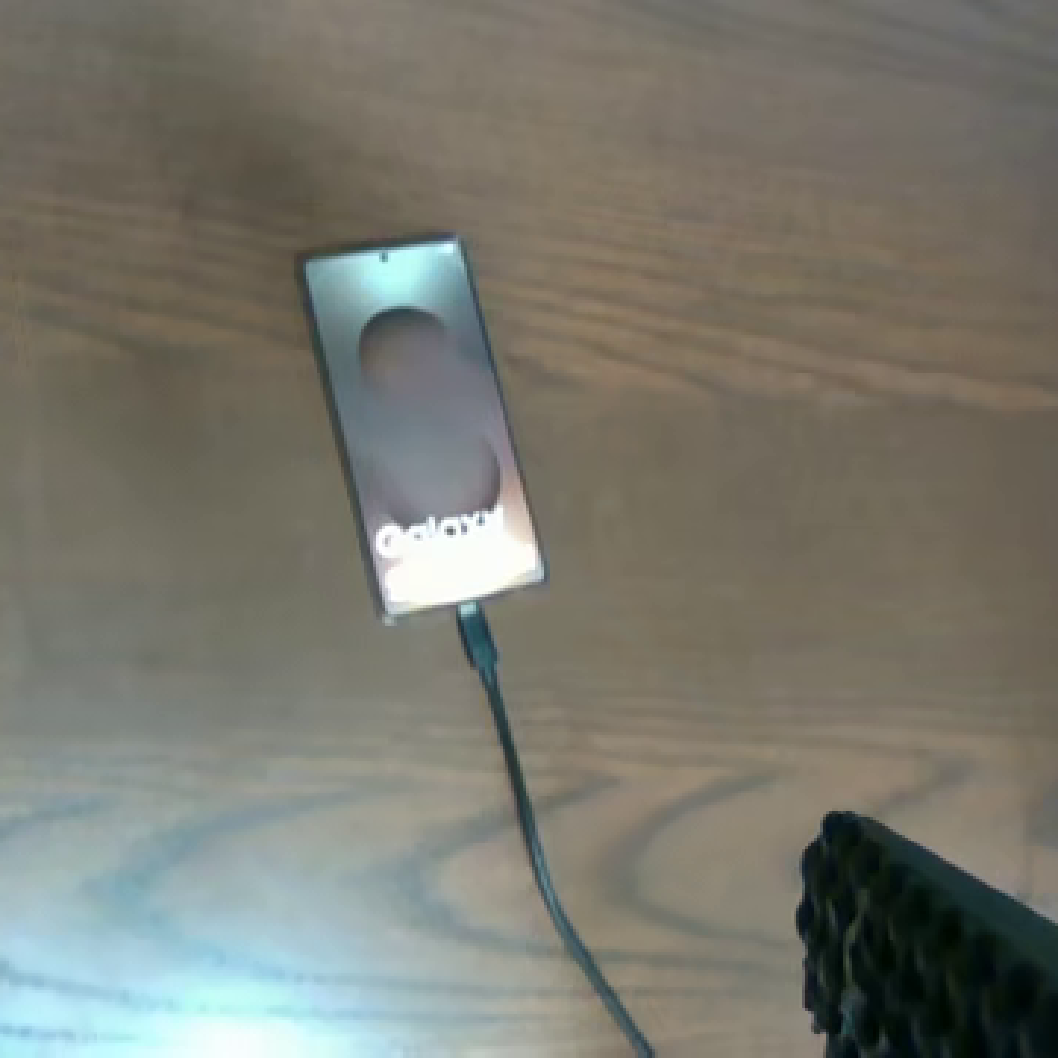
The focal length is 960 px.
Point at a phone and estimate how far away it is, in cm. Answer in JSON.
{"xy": [395, 318], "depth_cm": 42.4}
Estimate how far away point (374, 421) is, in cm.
41.6
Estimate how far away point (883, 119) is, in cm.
52.1
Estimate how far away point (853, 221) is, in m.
0.504
